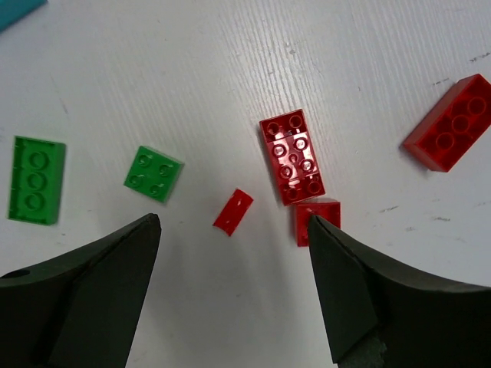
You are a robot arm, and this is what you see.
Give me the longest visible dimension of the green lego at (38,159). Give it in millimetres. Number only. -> 63
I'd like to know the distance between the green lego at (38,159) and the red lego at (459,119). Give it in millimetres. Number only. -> 309
